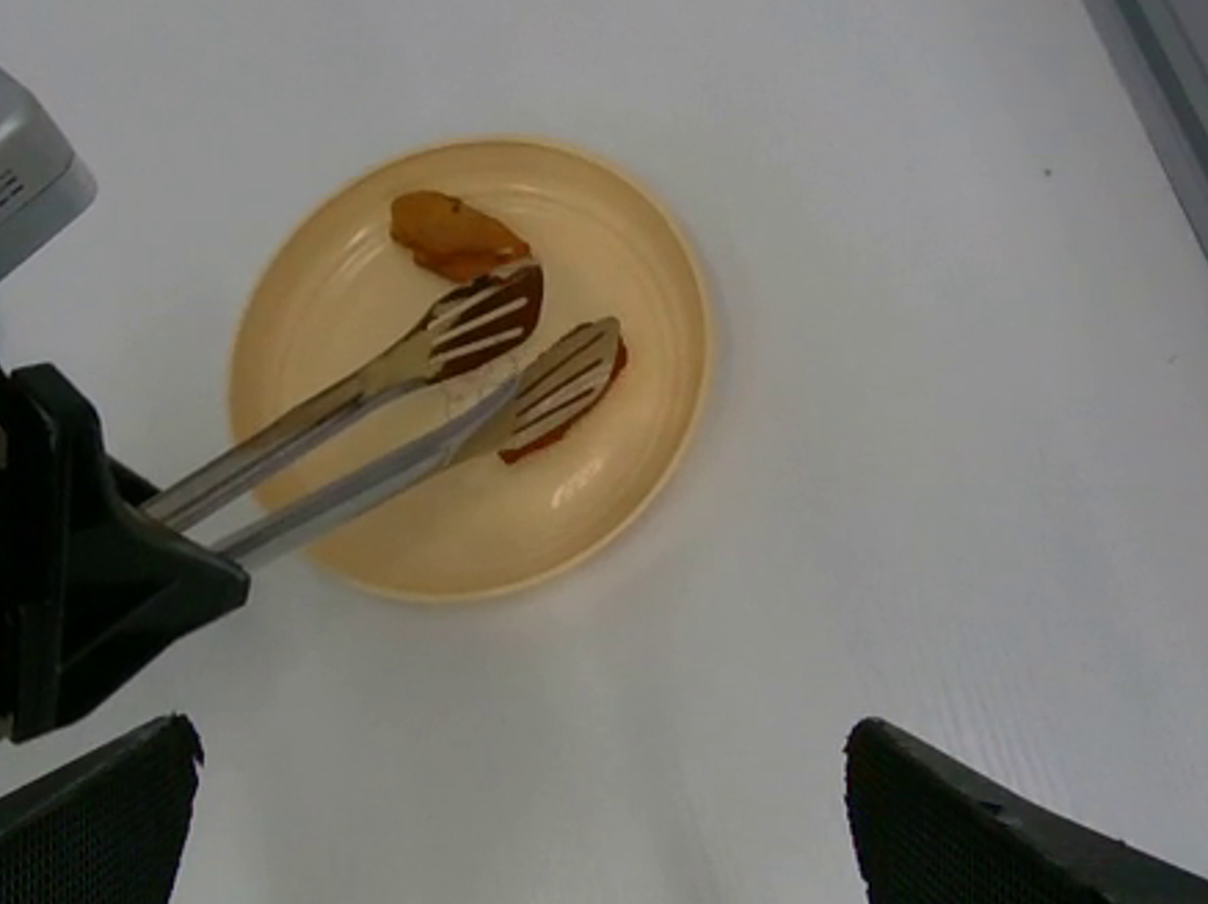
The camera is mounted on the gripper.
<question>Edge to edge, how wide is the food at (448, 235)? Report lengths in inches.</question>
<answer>1.2</answer>
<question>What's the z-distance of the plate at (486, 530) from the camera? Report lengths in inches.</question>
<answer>17.0</answer>
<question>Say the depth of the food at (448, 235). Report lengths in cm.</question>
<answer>45.3</answer>
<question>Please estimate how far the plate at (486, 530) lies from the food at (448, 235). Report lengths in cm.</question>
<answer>12.8</answer>
